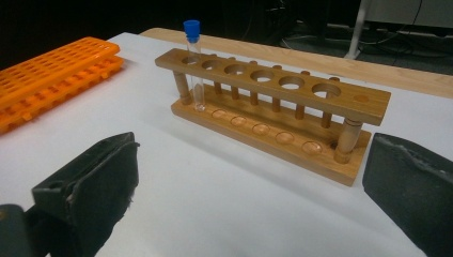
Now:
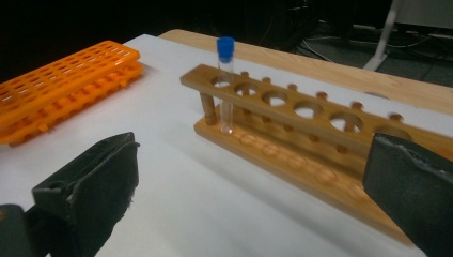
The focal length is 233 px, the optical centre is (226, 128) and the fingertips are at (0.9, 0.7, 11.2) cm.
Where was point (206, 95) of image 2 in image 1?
[179, 76]
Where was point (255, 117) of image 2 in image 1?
[226, 96]
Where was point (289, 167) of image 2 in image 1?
[254, 133]
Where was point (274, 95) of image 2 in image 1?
[235, 68]
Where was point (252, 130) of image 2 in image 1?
[223, 106]
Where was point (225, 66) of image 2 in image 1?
[193, 46]
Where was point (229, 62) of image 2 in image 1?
[196, 42]
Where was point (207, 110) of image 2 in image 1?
[182, 90]
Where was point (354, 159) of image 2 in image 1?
[309, 123]
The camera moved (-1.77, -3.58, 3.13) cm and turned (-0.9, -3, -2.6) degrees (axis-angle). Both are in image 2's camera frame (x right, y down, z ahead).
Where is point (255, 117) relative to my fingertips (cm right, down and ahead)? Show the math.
Match in image 1: (226, 96)
Lens distortion: small
With the camera's turn undone = (226, 96) rotated by (0.9, 3, 2.6) degrees = (240, 93)
Disparity in y = 93 - 117 = -24 px
Pixels from centre = 93 - 128 = -35 px
Depth = (focal length · move down - pixels from centre · move ahead) / disparity = (233 · (-3.58) - (-35) · 3.13) / (-24) = (-834.14 - (-109.55)) / (-24) = -724.59 / (-24) = 30.2 cm
Right of the camera = (x - centre x) · depth / focal length = (255 - 226) · 30.2 / 233 = 3.8 cm
Down from the camera = (y - centre y) · depth / focal length = (117 - 128) · 30.2 / 233 = -1.4 cm
Offset = (right, down, depth) - fingertips = (3.8, -1.4, 30.2) - (0.9, 0.7, 11.2) = (2.9, -2.1, 19.0) cm
Between the fingers? no
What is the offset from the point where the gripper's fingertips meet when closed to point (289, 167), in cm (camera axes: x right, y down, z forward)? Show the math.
Match in image 1: (254, 133)
Lens distortion: small
With the camera's turn undone = (254, 133) rotated by (0.9, 3, 2.6) degrees = (266, 131)
Disparity in y = 131 - 167 = -36 px
Pixels from centre = 131 - 128 = 3 px
Depth = (focal length · move down - pixels from centre · move ahead) / disparity = (233 · (-3.58) - 3 · 3.13) / (-36) = (-834.14 - 9.39) / (-36) = -843.53 / (-36) = 23.4 cm
Right of the camera = (x - centre x) · depth / focal length = (289 - 226) · 23.4 / 233 = 6.3 cm
Down from the camera = (y - centre y) · depth / focal length = (167 - 128) · 23.4 / 233 = 3.9 cm
Offset = (right, down, depth) - fingertips = (6.3, 3.9, 23.4) - (0.9, 0.7, 11.2) = (5.4, 3.2, 12.2) cm
Between the fingers? no
